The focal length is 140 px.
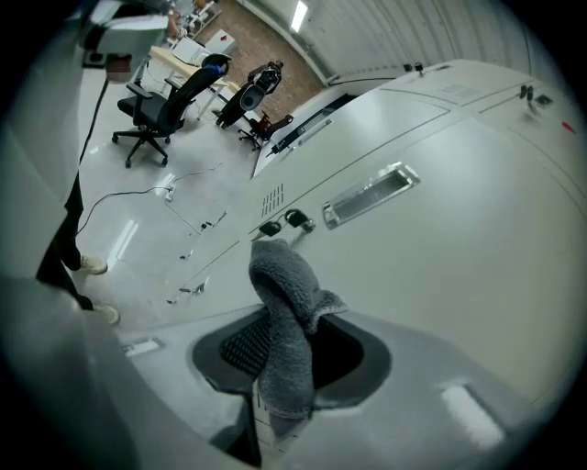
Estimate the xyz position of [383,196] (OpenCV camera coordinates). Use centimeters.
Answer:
(9.0, -3.8, 12.1)

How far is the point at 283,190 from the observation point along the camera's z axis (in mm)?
267

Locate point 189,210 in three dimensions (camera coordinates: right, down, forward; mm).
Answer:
(-986, -231, 1117)

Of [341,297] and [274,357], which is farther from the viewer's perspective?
[341,297]

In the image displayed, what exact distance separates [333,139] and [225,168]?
2.082 meters

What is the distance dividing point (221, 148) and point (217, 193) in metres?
1.107

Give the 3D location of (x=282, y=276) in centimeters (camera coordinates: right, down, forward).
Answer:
(-0.8, 2.7, 8.8)

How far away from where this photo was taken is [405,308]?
0.072 meters

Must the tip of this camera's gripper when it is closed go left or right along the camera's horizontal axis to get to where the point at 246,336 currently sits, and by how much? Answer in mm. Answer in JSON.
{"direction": "left", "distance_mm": 20}

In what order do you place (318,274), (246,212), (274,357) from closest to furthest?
(274,357)
(318,274)
(246,212)

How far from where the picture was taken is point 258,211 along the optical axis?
0.980 ft

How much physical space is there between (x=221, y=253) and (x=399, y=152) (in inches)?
16.11

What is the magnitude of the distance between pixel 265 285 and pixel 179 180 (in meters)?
1.663

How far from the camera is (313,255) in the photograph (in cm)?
14.7

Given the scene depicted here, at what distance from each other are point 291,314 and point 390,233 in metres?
0.101

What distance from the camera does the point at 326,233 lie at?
0.489ft

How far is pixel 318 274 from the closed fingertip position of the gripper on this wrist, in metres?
0.043

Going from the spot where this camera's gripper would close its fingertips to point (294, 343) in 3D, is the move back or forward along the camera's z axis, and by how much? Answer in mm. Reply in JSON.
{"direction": "back", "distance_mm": 32}

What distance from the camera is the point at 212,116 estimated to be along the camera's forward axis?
215.2 centimetres

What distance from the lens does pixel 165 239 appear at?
0.848 metres

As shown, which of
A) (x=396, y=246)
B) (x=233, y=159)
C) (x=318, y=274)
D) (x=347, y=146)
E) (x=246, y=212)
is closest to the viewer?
(x=396, y=246)

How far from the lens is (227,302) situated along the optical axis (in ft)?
0.702

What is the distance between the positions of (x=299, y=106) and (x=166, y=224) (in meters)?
4.357

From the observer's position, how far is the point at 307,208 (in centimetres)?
19.1

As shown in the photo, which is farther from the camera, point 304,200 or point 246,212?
point 246,212

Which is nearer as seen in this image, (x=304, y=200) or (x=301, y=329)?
(x=301, y=329)

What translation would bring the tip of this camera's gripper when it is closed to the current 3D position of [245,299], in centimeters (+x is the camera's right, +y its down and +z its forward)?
(-6.4, 4.3, 8.1)
